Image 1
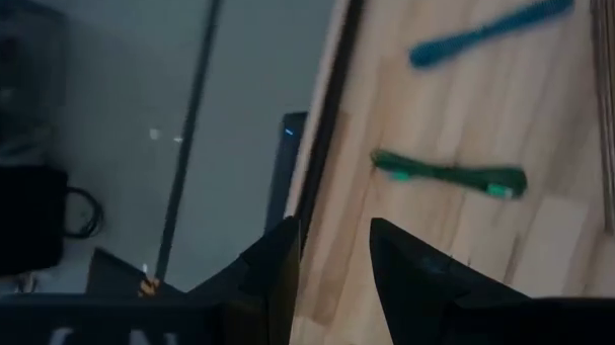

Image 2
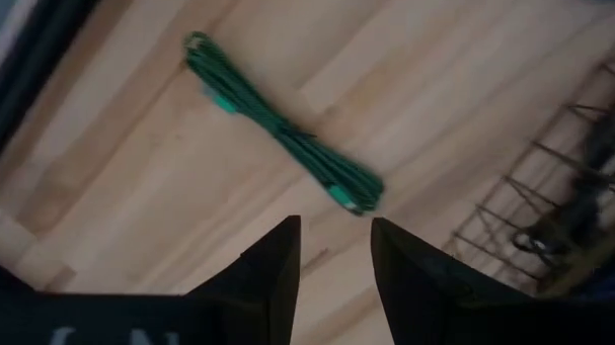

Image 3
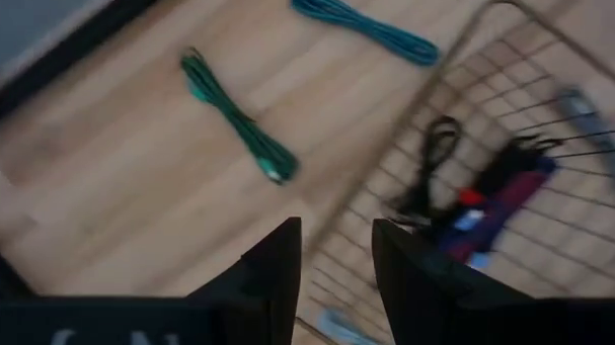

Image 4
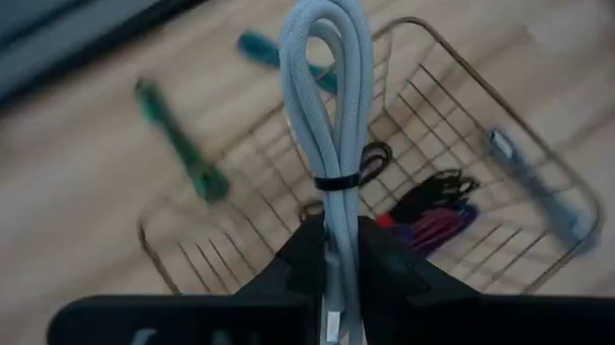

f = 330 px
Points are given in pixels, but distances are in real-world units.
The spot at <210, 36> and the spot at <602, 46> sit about 47 cm from each other.
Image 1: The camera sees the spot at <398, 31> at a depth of 41 cm.
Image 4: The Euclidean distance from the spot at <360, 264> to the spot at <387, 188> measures 28 cm.
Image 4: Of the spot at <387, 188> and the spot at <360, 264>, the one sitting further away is the spot at <387, 188>.
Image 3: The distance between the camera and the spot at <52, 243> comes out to 37 cm.
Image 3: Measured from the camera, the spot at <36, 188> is 36 cm away.
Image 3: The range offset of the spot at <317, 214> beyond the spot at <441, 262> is 29 cm.
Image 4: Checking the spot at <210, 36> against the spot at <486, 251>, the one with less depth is the spot at <486, 251>.
